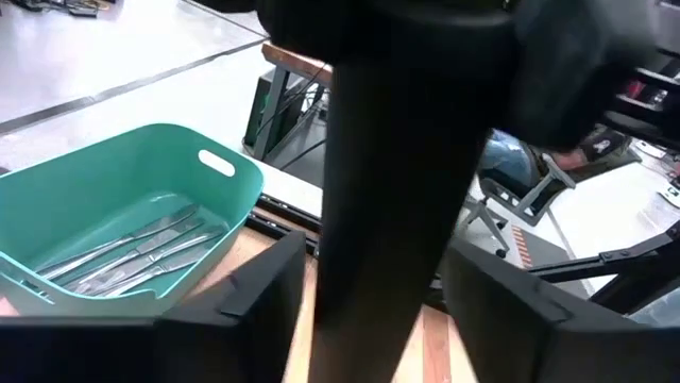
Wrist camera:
lateral correction for the utensil at (x=53, y=271) ... left
jaw tips to the utensil at (x=53, y=271) forward along the approach axis (cm) ... 23.6
the utensil at (x=53, y=271) vert. offset from the tool axis, wrist cam (cm; use signs: + is up) ... -15.9
